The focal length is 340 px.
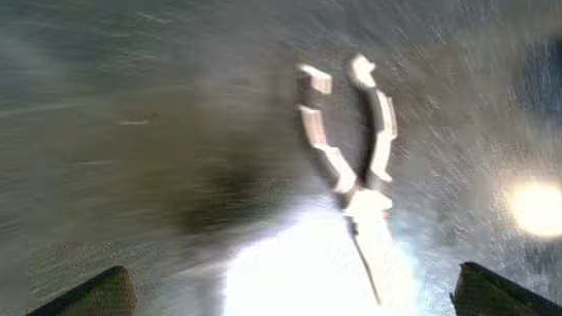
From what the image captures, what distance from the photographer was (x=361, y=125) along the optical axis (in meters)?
0.231

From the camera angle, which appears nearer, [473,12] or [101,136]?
[101,136]

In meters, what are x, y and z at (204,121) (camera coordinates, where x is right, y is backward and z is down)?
(-0.049, -0.216, -0.023)

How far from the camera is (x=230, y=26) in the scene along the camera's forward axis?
0.728ft

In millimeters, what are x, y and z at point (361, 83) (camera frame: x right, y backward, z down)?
(56, -233, -52)

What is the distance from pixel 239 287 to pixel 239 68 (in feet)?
0.467

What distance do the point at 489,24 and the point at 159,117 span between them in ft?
0.818

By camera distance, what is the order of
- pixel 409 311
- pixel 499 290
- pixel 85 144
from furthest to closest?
pixel 409 311, pixel 85 144, pixel 499 290

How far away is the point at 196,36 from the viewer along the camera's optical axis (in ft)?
0.717

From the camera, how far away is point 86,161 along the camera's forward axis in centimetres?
20.4

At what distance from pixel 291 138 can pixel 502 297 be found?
163mm

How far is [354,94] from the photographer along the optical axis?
23.2 centimetres

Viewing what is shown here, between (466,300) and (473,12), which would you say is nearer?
(466,300)

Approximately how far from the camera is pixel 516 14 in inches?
10.00

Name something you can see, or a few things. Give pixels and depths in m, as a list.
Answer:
- pliers (354, 179): 0.227 m

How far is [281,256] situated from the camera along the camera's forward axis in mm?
217

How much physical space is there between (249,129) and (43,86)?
0.126 m

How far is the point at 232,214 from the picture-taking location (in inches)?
8.46
